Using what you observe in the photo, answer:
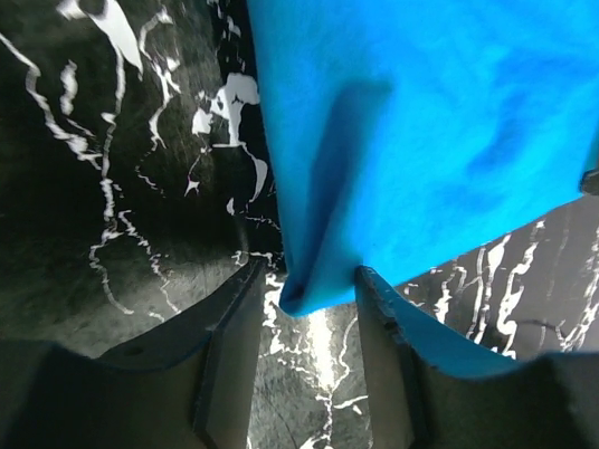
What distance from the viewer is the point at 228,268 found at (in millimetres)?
159

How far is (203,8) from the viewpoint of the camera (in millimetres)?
119

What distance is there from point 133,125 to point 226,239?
5.0cm

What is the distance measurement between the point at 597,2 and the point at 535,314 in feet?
0.772

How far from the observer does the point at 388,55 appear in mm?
138

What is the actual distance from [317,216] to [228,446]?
0.079 metres

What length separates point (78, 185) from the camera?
0.120m

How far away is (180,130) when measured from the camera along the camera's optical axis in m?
0.129

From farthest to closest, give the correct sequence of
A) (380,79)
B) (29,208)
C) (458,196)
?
1. (458,196)
2. (380,79)
3. (29,208)

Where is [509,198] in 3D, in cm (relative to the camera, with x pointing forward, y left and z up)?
(20.1, -9.9, 1.2)

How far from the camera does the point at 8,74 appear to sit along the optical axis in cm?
10.2

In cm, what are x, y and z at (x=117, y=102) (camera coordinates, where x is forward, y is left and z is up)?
(11.7, 4.8, 3.3)

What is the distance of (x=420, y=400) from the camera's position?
0.061m

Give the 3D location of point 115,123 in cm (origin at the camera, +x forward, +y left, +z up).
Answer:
(11.9, 5.0, 2.7)

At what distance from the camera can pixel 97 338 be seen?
14.2 cm

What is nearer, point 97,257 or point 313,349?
point 97,257

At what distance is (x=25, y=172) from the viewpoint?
11.2 cm

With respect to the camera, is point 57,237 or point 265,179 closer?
point 57,237

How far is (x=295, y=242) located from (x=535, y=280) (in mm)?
239

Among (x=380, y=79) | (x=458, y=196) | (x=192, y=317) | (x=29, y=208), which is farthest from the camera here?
(x=458, y=196)

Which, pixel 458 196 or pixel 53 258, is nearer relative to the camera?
pixel 53 258

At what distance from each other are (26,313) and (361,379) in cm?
16.8

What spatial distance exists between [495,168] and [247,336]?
0.443 ft
